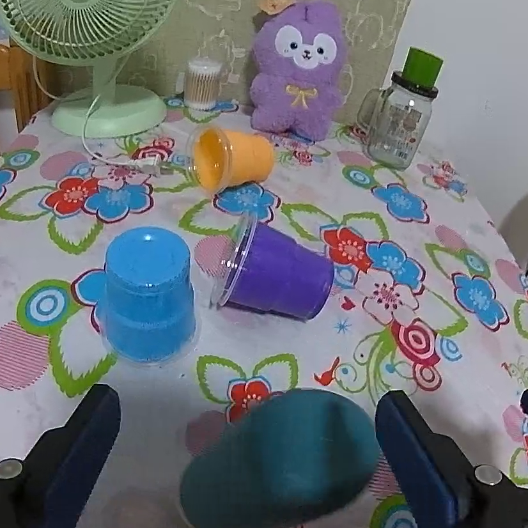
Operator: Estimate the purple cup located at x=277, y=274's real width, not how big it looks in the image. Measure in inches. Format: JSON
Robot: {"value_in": 3.1}
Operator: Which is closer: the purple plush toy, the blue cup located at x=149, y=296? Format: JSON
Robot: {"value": "blue cup"}
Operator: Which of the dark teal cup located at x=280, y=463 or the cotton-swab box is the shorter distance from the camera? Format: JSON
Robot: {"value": "dark teal cup"}
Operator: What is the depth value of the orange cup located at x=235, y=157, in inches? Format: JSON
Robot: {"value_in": 15.3}
